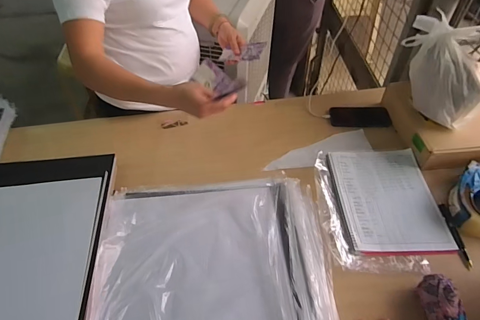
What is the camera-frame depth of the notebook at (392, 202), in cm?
76.1
